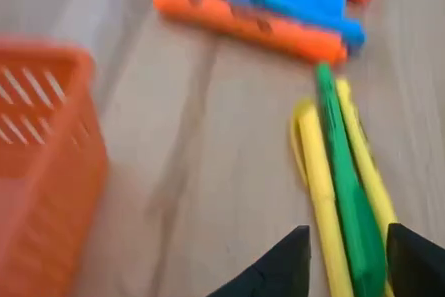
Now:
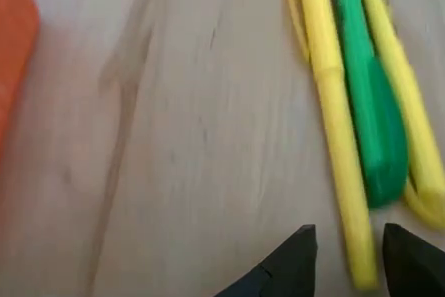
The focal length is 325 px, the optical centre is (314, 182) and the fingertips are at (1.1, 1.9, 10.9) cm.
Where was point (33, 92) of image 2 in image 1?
[99, 221]
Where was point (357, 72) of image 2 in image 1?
[345, 197]
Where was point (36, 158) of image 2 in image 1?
[99, 274]
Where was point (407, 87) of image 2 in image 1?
[384, 210]
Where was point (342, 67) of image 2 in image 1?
[333, 194]
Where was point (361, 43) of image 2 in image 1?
[348, 173]
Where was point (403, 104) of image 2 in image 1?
[382, 225]
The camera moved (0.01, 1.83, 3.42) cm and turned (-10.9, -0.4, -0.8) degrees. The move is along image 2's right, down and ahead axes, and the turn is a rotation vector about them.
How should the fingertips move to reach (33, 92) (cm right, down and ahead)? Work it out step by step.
Same point in image 1: (99, 221)
Lens distortion: small
With the camera's turn undone = (99, 221) rotated by (10.9, 0.4, 0.8) degrees = (103, 156)
Shift in x = 103 − 33 = 70 px
Pixels from centre = 103 − 314 = -211 px
Depth = (focal length × move right − pixels from centre × move ahead) / shift = (325 × 0.01 − (-211) × 3.42) / 70 = (3.25 − (-721.62)) / 70 = 724.87 / 70 = 10.4 cm
Right of the camera = (x − centre x) × depth / focal length = (33 − 314) × 10.4 / 325 = -9.0 cm
Down from the camera = (y − centre y) × depth / focal length = (92 − 182) × 10.4 / 325 = -2.9 cm
Offset = (right, down, depth) − fingertips = (-9.0, -2.9, 10.4) − (1.1, 1.9, 10.9) = (-10.1, -4.8, -0.5) cm
Would the fingertips close on that exact spot? no
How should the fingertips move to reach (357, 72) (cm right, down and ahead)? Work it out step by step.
Same point in image 1: (345, 197)
Lens distortion: small
With the camera's turn undone = (345, 197) rotated by (10.9, 0.4, 0.8) degrees = (348, 135)
Shift in y = 135 − 72 = 63 px
Pixels from centre = 135 − 182 = -47 px
Depth = (focal length × move down − pixels from centre × move ahead) / shift = (325 × 1.83 − (-47) × 3.42) / 63 = (594.75 − (-160.74)) / 63 = 755.49 / 63 = 12.0 cm
Right of the camera = (x − centre x) × depth / focal length = (357 − 314) × 12.0 / 325 = 1.6 cm
Down from the camera = (y − centre y) × depth / focal length = (72 − 182) × 12.0 / 325 = -4.1 cm
Offset = (right, down, depth) − fingertips = (1.6, -4.1, 12.0) − (1.1, 1.9, 10.9) = (0.5, -6.0, 1.1) cm
Would the fingertips close on that exact spot? no
